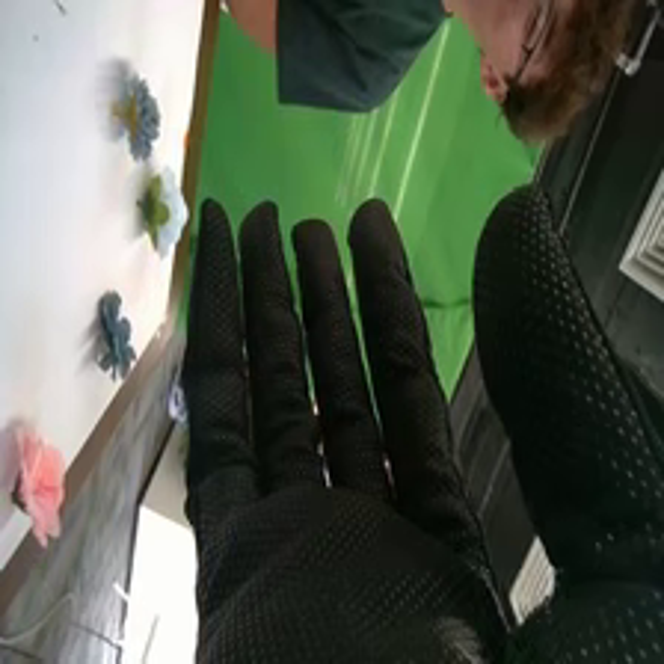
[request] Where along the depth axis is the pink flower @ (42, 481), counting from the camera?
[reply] about 0.7 feet
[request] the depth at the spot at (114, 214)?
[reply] about 0.9 feet
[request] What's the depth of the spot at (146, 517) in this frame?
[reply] about 8.3 feet
